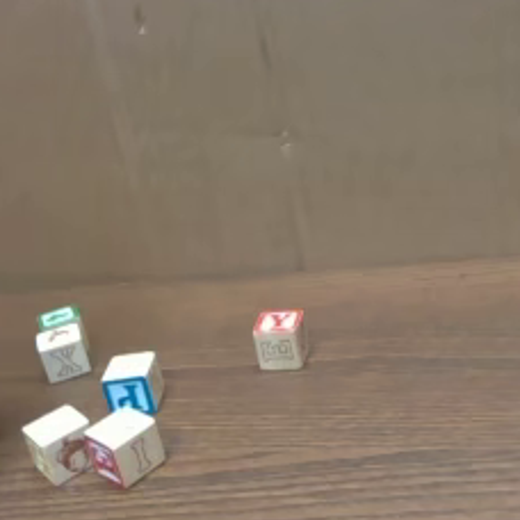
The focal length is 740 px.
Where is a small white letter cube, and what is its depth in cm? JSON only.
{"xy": [55, 434], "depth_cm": 42.5}
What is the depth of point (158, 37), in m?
0.597
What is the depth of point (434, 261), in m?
0.635
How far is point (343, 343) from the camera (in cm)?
53.0
